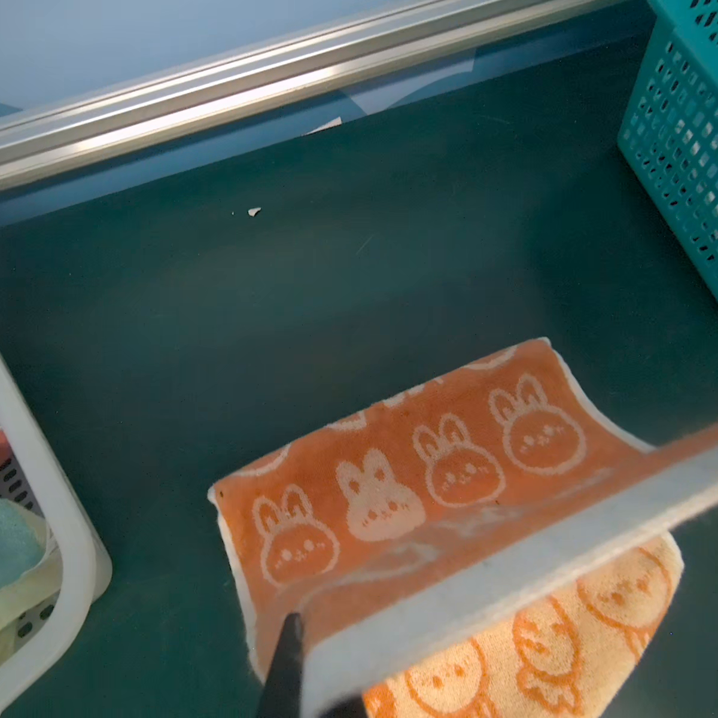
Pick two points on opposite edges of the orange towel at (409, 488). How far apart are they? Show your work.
Real size ≈ 26.5 cm
Edge pixels: (235, 579), (586, 398)
Apparent size = √((586 - 235)² + (579 - 398)²) = 395 px
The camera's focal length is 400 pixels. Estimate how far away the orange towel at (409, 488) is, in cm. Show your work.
Depth = focal length · real size / apparent size = 400 · 26.5 / 395 = 26.8 cm
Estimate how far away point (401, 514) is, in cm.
26.2
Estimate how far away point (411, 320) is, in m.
0.312
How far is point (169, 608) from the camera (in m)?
0.256
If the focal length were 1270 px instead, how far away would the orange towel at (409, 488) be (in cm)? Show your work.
Depth = focal length · real size / apparent size = 1270 · 26.5 / 395 = 85.2 cm
